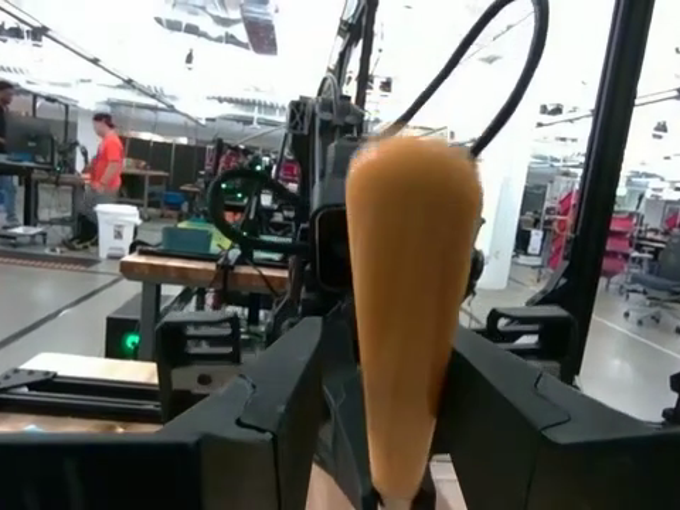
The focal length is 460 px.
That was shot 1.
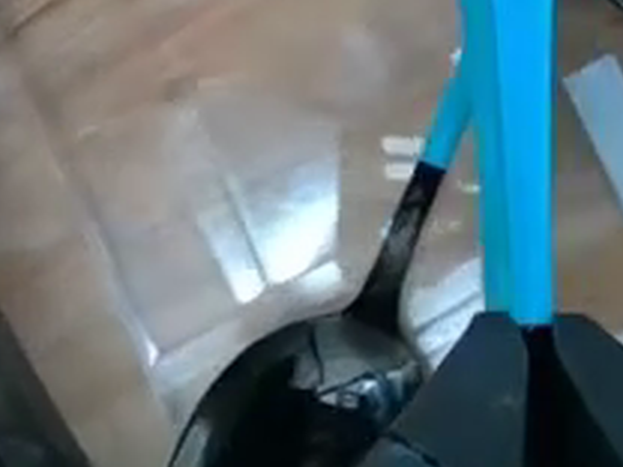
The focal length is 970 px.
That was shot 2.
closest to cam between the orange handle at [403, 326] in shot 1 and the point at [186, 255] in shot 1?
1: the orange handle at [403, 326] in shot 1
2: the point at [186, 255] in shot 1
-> 1
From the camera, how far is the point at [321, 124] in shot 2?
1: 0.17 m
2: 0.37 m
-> 1
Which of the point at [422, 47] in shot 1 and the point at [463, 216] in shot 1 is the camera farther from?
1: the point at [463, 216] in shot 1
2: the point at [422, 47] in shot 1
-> 2
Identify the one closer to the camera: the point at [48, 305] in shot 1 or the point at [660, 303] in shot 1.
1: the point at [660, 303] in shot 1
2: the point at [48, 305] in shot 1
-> 2
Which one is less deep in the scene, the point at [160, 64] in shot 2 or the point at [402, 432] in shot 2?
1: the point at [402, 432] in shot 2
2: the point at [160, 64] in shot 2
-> 1
